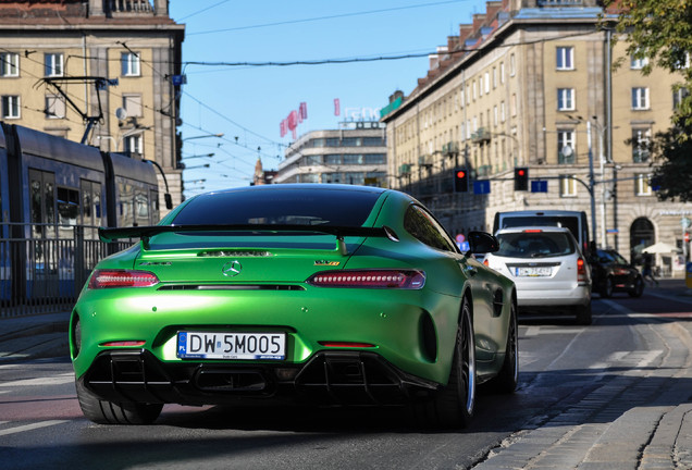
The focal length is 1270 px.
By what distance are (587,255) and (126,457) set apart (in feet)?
89.0

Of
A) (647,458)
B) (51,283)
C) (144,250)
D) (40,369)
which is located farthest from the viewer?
(51,283)

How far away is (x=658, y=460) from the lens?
5512 millimetres

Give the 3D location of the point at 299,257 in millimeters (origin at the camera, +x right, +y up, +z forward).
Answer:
(-229, -110, 6309)

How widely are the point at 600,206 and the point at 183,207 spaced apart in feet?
239

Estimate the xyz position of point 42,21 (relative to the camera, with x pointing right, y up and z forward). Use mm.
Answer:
(-18931, 13357, 79625)

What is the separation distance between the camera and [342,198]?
7.43 meters

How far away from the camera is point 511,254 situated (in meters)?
21.4

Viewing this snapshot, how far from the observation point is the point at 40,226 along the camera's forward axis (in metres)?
18.7

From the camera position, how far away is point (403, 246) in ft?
22.0

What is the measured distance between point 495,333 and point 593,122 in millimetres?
70792

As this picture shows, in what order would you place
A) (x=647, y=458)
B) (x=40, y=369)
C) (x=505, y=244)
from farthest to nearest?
(x=505, y=244), (x=40, y=369), (x=647, y=458)

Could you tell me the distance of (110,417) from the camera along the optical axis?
7121mm

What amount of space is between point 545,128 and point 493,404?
69627 millimetres

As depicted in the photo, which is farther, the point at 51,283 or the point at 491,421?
the point at 51,283

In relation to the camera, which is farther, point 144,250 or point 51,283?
point 51,283

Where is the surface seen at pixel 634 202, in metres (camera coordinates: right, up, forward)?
(17.91, 1.99, 79.00)

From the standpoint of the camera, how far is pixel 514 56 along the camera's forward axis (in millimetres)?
78938

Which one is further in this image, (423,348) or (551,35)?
(551,35)

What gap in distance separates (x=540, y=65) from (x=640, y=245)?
12.9 meters

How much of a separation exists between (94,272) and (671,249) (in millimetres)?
69623

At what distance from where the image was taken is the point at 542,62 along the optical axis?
77.3 metres

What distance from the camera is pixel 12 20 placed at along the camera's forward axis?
79.8 metres
